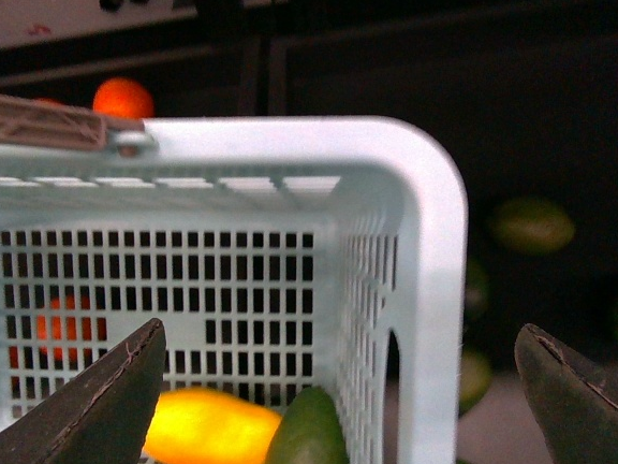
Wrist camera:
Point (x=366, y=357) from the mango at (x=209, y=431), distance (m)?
Roughly 0.153 metres.

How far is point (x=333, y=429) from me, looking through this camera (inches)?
Looks like 11.6 inches.

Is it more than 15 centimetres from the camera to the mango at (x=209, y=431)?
yes

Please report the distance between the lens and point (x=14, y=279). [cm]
37.2 centimetres or so.

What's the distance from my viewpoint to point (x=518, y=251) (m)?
Depth: 0.447 metres.

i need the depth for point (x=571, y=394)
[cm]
8.1 centimetres or so.

